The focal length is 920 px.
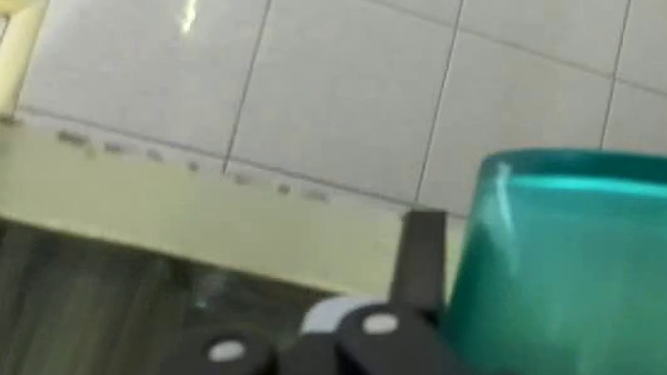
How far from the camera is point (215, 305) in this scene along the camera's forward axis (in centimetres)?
32.6

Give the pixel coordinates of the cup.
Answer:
[652,327]

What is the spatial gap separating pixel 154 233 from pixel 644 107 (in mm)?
436

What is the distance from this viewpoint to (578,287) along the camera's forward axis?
0.130 metres

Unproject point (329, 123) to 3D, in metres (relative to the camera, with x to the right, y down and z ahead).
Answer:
(-0.002, -0.037, 0.540)

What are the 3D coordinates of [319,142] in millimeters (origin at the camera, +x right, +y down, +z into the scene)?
(-7, -26, 539)

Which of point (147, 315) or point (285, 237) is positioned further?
point (147, 315)

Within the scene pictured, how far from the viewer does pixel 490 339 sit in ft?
0.458

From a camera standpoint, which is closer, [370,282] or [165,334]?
[370,282]

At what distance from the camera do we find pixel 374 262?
229 millimetres

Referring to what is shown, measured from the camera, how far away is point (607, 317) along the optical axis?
0.127 meters

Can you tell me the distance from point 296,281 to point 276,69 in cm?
32.3

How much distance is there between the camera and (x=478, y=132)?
556mm

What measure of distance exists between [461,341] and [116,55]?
0.409m

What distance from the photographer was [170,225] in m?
0.221

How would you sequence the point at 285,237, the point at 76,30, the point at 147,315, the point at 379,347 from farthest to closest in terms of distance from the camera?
the point at 76,30 → the point at 147,315 → the point at 285,237 → the point at 379,347

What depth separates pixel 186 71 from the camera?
20.73 inches

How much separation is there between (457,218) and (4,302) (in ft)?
0.979
